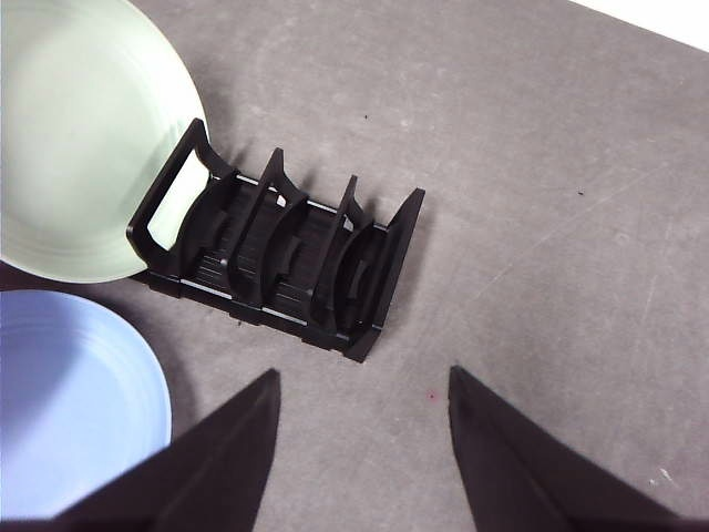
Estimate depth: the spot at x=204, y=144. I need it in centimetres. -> 38.5 cm.
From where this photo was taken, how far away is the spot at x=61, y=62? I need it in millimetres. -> 337 mm.
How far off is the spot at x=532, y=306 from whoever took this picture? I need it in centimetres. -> 43.2 cm.
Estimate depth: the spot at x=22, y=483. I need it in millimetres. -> 308 mm.
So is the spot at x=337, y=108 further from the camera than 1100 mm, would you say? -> No.
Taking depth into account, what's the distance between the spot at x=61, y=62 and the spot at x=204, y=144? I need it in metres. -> 0.104 m.
